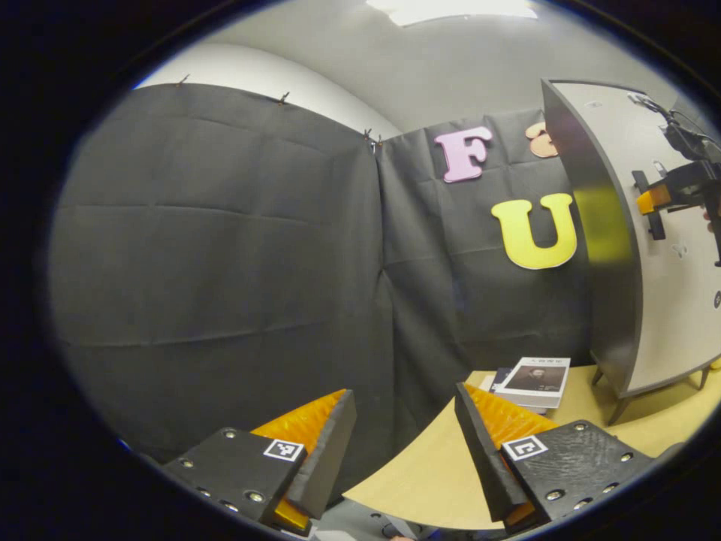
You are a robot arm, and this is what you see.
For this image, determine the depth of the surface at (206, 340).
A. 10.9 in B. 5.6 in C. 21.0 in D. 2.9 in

C. 21.0 in

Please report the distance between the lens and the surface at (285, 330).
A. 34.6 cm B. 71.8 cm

B. 71.8 cm

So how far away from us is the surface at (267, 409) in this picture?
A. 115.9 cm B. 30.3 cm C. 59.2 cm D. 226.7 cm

C. 59.2 cm

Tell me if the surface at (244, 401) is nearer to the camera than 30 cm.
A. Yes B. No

B. No

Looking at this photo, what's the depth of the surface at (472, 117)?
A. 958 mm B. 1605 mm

A. 958 mm

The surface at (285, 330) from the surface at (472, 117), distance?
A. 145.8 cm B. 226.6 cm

A. 145.8 cm

